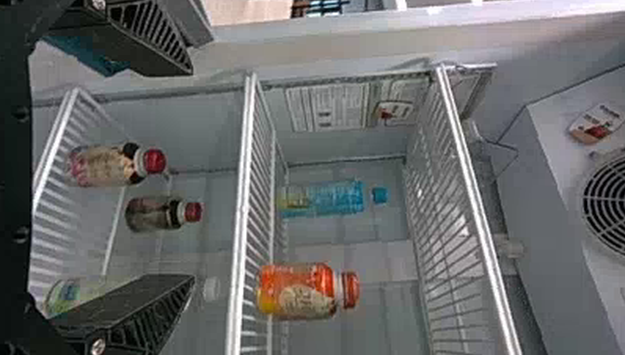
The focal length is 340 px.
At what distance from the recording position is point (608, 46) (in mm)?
496

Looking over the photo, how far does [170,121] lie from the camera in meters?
0.64

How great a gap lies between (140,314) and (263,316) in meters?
0.37

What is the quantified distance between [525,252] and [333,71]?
0.50 meters

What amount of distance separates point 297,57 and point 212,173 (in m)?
0.42

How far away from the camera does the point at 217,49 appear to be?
19.14 inches

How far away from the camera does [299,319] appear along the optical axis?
1.499ft

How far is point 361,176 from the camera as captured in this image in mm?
798

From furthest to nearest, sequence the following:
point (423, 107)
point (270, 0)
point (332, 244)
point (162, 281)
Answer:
point (270, 0) > point (332, 244) > point (423, 107) > point (162, 281)

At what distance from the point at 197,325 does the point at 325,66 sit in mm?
564

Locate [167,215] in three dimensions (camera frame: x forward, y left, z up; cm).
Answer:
(60.3, 25.5, -6.7)

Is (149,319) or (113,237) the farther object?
(113,237)

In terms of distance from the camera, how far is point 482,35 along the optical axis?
475 millimetres

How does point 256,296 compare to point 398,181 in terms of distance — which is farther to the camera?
point 398,181

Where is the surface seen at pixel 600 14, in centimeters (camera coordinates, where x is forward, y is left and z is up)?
(44.7, -38.8, 21.9)

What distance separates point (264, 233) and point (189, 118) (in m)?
0.27

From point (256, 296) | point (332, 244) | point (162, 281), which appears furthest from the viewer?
point (332, 244)

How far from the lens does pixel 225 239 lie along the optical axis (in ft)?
2.52

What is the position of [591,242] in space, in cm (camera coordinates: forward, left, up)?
(50.1, -41.8, -9.8)

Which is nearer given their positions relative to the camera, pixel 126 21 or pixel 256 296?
pixel 126 21

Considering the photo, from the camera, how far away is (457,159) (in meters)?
0.43

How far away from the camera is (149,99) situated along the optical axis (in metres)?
0.58

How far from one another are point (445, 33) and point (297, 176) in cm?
44.5
